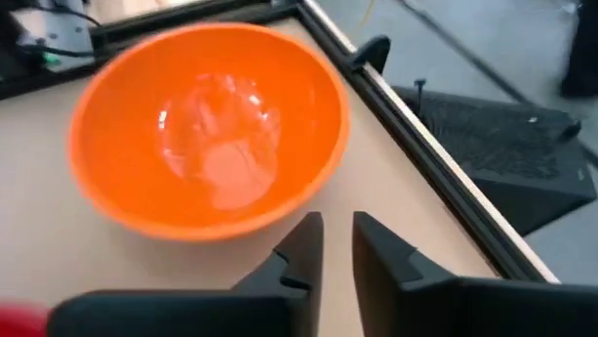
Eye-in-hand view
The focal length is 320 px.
Measure how far the spot at <396, 257> and the orange bowl at <210, 133> are from each other. Give it in cm. Round it.
31 centimetres

What distance is the orange bowl at <210, 133> from the camera at, in cm? Round it.
35 centimetres

Check if the spot at <133, 25> is closer to camera than the spot at <278, 254>. Reply YES or NO.
NO

Is the spot at <157, 206> less than 20 centimetres out from the lens? Reply YES or NO.
NO

how far away is the spot at <311, 234> from the camera in this shot
Give it in cm. Round it.
8 centimetres

Which has the larger distance to the camera, the spot at <396, 257> or the spot at <114, 103>?
the spot at <114, 103>

